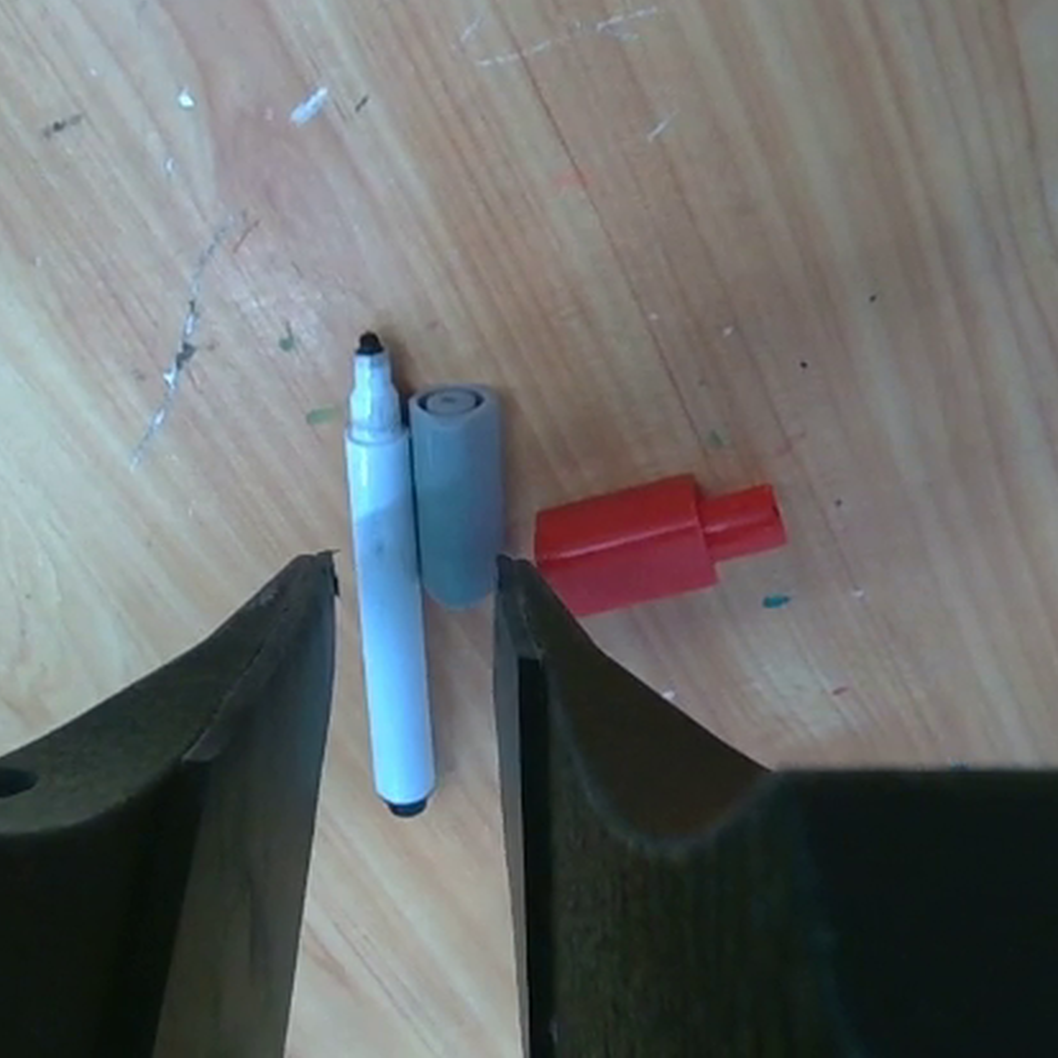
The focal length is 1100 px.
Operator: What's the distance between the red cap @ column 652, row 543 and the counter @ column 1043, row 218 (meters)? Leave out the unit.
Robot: 0.064
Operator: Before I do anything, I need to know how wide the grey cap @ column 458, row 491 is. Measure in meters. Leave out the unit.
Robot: 0.013
